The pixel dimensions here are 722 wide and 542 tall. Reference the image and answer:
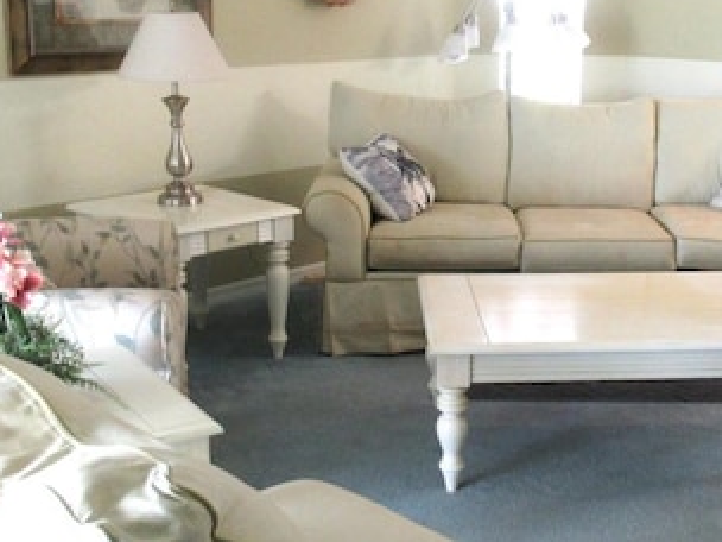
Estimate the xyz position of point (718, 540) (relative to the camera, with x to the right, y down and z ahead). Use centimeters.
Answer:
(93, 70, 275)

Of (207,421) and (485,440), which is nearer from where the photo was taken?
(207,421)

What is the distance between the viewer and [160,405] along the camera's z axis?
2.34 meters

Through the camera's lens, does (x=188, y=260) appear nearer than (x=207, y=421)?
No

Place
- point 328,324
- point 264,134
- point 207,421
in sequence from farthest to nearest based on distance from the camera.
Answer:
point 264,134 → point 328,324 → point 207,421

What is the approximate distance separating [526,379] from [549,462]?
1.35 feet

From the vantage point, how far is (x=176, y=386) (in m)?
2.78

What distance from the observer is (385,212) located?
4.19m

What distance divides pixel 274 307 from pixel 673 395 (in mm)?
1526

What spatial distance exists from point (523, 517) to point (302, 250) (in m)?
2.56

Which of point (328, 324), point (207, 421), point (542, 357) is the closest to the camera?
point (207, 421)

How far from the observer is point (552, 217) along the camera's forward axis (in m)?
4.30

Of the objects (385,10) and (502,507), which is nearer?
(502,507)

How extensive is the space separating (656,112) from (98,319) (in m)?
2.86

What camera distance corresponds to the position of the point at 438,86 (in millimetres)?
5596

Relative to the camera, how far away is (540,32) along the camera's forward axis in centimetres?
535

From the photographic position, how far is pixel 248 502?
115 cm

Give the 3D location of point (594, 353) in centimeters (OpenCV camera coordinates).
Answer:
(64, 22, 292)

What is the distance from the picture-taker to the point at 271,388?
12.7ft

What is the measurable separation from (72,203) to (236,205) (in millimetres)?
634

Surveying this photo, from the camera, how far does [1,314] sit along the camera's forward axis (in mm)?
2315

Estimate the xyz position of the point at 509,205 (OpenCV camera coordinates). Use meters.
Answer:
(0.64, -0.28, 4.58)

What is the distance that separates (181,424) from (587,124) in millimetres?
2868
